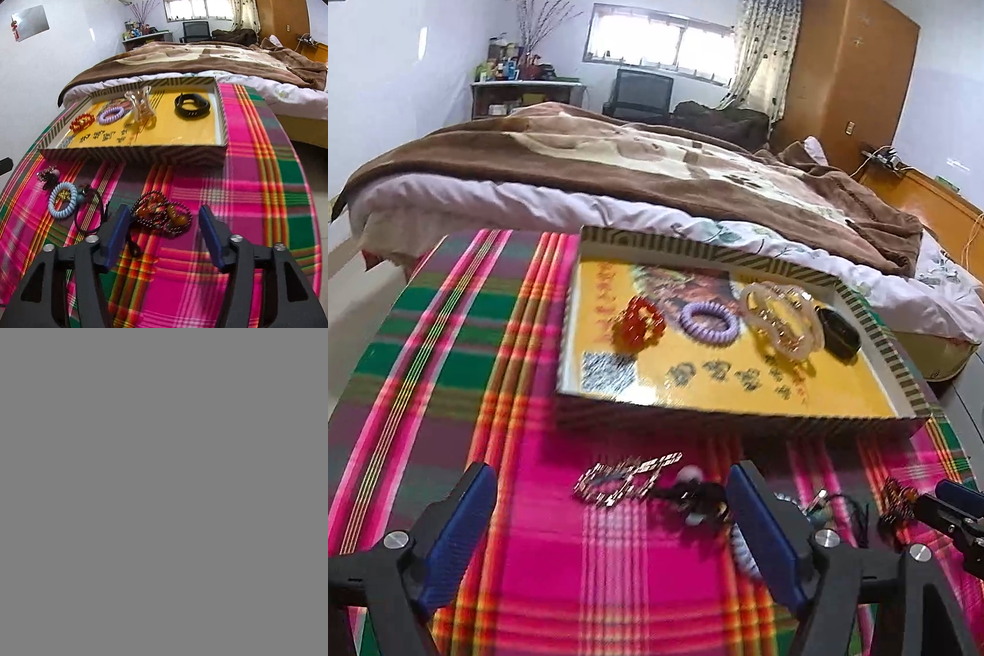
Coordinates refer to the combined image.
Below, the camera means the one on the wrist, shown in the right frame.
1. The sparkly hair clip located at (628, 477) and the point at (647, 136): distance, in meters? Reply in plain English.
approx 1.551 metres
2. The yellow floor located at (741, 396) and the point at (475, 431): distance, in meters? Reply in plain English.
approx 0.187 metres
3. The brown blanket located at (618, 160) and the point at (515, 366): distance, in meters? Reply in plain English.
approx 0.877 metres
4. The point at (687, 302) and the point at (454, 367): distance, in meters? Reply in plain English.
approx 0.214 metres
